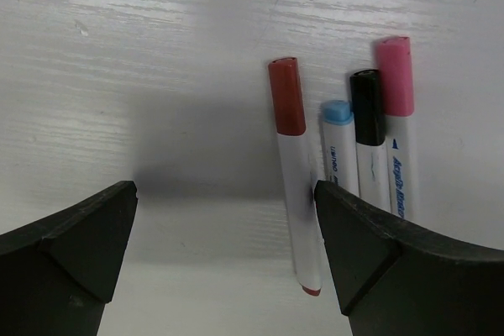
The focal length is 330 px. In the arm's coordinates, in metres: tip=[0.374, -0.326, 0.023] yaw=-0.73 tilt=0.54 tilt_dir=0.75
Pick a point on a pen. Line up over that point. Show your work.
Pen: pixel (284, 77)
Going straight down, the gripper lands at: (224, 182)
Offset right in the image: about 0.025 m
Offset up in the image: about 0.049 m
Image right, in the arm's axes = (cos(yaw), sin(yaw)) = (cos(-0.73), sin(-0.73)) = (0.745, -0.667)
Image up, in the arm's axes = (-sin(yaw), cos(yaw)) = (0.667, 0.745)
Move = offset right * image right + offset up * image up = 0.025 * (0.745, -0.667) + 0.049 * (0.667, 0.745) = (0.051, 0.020) m
Target = tip + move = (0.374, -0.326) + (0.051, 0.020) = (0.425, -0.306) m
Length of the move = sqrt(0.051^2 + 0.020^2) = 0.055 m
Lined up before the move (within 0.02 m)? 0.055 >= 0.02, so no
